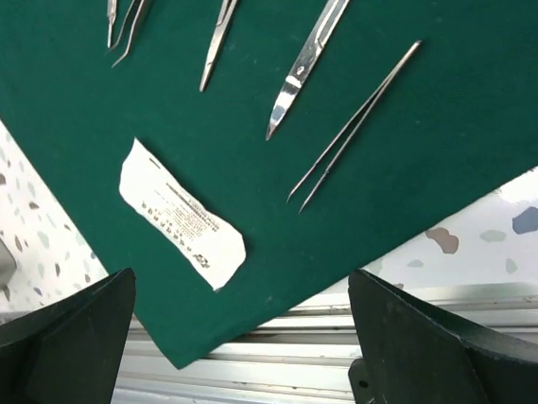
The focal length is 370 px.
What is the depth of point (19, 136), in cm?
37.3
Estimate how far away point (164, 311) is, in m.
0.348
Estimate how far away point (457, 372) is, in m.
0.074
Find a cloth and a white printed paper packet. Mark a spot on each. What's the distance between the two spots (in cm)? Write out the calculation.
Cloth: at (452, 131), depth ≈ 19.0 cm
White printed paper packet: at (206, 240), depth ≈ 29.4 cm
Offset across the image ≈ 14.9 cm
Depth offset = 29.4 − 19.0 = 10.4 cm
Distance = √(offset across the image² + depth offset²) = √(14.9² + 10.4²) = 18.2 cm
